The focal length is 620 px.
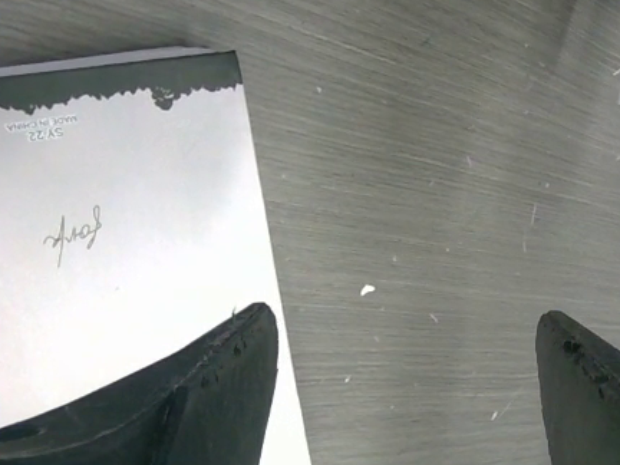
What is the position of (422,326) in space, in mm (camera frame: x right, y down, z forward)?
(81, 67, 434)

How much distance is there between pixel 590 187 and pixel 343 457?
0.946 feet

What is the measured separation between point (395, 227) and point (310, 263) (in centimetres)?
6.3

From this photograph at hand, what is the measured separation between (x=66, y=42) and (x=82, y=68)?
0.04m

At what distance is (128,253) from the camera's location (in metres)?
0.29

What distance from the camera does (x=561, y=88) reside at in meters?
0.44

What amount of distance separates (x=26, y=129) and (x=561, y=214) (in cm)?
37.7

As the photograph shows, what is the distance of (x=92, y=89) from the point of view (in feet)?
0.90

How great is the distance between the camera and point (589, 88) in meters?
0.45

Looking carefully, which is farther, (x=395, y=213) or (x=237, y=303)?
(x=395, y=213)

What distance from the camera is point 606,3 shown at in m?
0.44

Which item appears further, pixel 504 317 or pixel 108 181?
pixel 504 317

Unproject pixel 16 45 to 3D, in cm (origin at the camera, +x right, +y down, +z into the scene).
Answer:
(-12.3, -8.0, 29.0)

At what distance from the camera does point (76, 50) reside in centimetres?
30.1

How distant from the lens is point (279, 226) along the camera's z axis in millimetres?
366

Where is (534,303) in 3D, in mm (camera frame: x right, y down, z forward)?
(184, 58, 484)

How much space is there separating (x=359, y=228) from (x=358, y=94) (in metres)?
0.08

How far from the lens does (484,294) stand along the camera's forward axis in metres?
0.46

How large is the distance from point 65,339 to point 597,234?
0.41m

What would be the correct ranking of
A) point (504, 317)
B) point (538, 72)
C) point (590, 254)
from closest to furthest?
1. point (538, 72)
2. point (504, 317)
3. point (590, 254)

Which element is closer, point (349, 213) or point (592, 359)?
point (592, 359)

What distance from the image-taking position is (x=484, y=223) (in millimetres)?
438

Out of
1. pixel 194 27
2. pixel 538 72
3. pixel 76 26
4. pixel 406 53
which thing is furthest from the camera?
pixel 538 72
